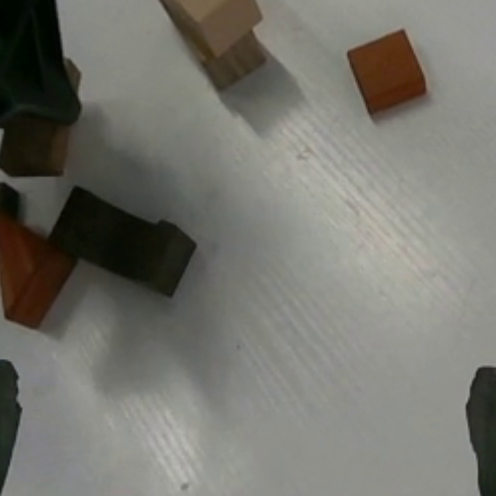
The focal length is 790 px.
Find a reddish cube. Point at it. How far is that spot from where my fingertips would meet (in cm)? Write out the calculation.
Where the fingertips would meet: pixel (241, 383), depth ≈ 14.9 cm
Reddish cube: pixel (388, 71), depth ≈ 37.4 cm
Ahead = object depth − fingertip depth = 37.4 − 14.9 = 22.5 cm
Right of the fingertips ≈ 6.2 cm
Down from the fingertips ≈ -12.0 cm
Straight-line distance = √(ahead² + right² + down²) = √(22.5² + 6.2² + (-12.0)²) = 26.2 cm
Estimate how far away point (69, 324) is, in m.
0.40
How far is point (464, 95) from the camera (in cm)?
37.6
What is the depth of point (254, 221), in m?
0.39
